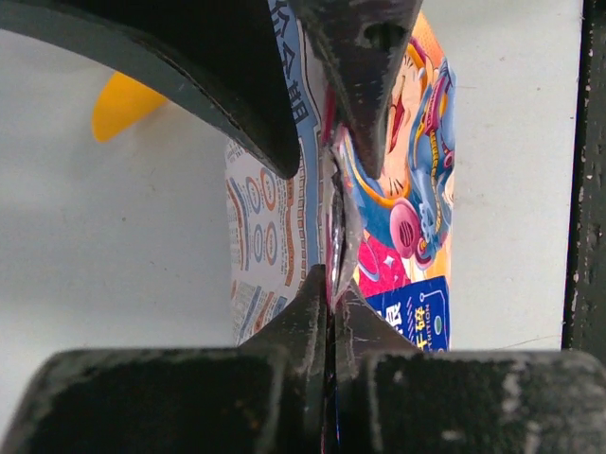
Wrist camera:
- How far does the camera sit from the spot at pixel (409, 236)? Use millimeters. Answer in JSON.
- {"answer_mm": 216}
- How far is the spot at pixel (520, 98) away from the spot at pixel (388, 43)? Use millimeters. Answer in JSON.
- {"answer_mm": 370}
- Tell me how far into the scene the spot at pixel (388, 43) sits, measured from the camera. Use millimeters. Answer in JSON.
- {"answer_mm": 71}
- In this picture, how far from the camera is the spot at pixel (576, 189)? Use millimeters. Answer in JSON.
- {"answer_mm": 362}
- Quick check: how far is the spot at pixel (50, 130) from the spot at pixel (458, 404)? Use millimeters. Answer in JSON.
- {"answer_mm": 544}
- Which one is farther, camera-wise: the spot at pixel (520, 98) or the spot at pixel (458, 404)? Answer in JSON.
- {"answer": "spot at pixel (520, 98)"}
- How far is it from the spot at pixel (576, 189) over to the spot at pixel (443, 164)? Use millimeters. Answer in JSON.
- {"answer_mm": 194}
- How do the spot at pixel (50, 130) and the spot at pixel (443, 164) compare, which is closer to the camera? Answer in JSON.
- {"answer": "spot at pixel (443, 164)"}
